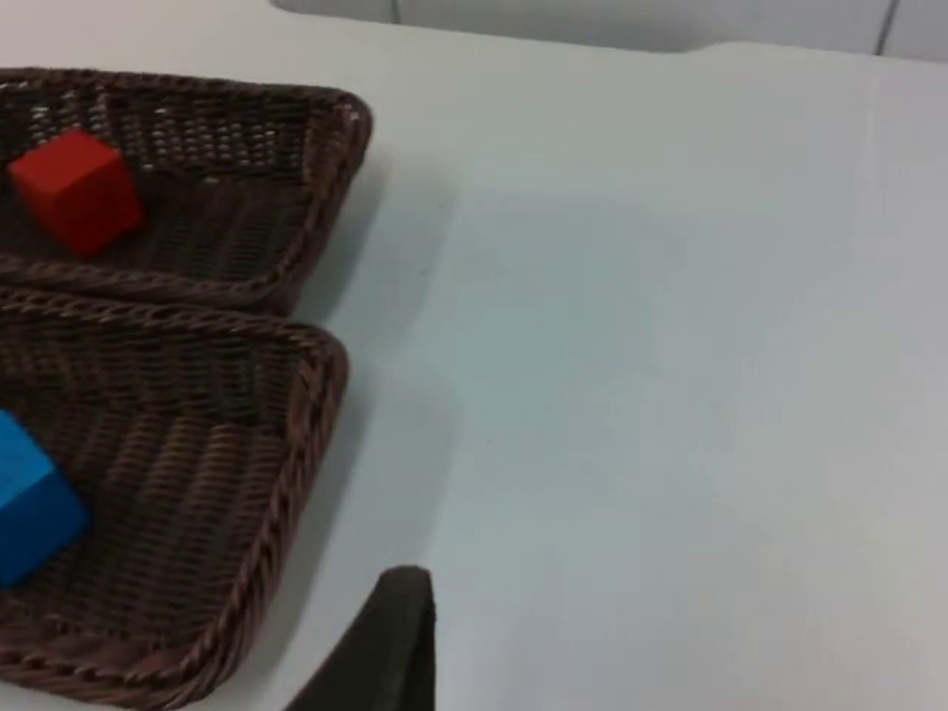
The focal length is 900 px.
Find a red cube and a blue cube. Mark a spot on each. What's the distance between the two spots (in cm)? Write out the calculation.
Red cube: at (77, 190), depth ≈ 53.1 cm
Blue cube: at (25, 504), depth ≈ 40.0 cm
Gap across the image ≈ 16.9 cm
Depth gap = 53.1 − 40.0 = 13.1 cm
Straight-line distance = √(gap across the image² + depth gap²) = √(16.9² + 13.1²) = 21.4 cm
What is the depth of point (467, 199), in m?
0.61
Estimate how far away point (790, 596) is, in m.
0.41
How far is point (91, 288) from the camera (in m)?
0.47
